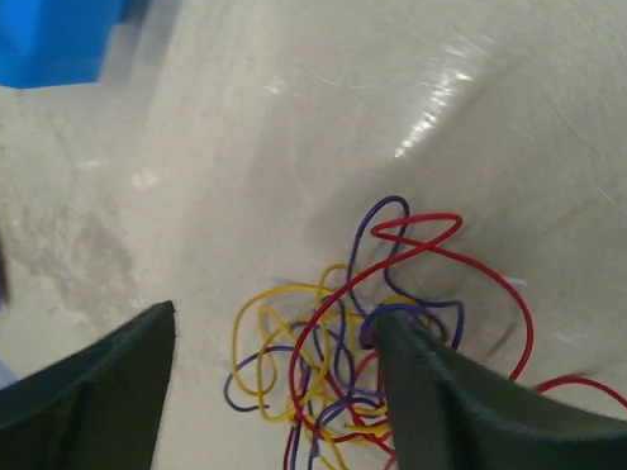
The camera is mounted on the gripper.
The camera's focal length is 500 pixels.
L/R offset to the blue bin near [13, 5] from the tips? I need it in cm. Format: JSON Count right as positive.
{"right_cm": -7.9}
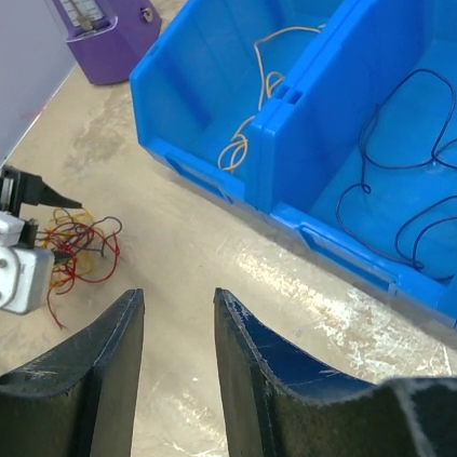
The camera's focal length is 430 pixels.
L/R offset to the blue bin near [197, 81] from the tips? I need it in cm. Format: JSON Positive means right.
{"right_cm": 1.7}
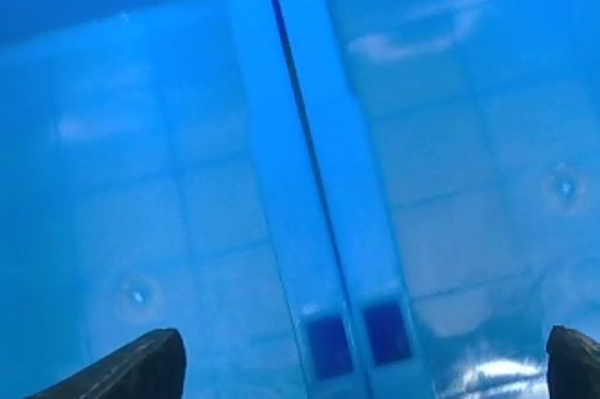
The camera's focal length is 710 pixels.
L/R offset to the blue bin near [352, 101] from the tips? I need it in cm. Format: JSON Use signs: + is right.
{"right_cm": -0.2}
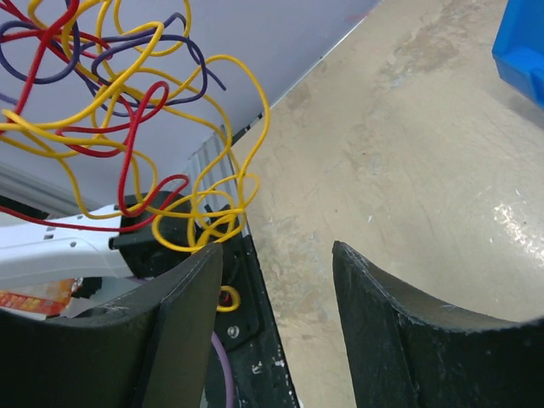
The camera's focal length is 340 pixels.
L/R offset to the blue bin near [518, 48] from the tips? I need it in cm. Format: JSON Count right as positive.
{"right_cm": 18.0}
